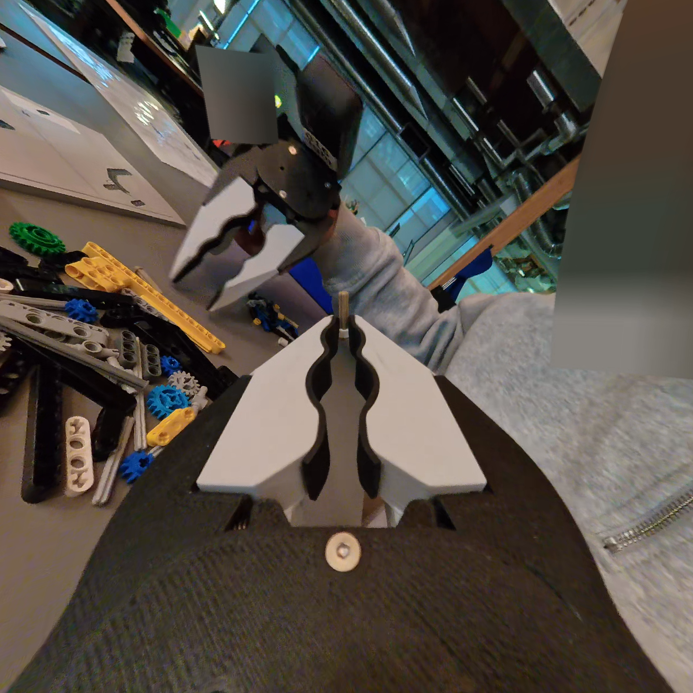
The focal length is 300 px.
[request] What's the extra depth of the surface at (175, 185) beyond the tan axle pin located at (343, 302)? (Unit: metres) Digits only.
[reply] 0.261
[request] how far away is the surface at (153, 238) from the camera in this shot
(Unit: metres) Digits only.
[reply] 0.267
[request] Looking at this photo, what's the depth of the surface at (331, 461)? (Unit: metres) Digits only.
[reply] 0.244
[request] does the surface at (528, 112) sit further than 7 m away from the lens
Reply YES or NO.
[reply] NO
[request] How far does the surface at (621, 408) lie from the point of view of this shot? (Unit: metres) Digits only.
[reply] 0.223
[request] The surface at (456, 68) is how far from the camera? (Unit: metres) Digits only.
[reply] 3.756
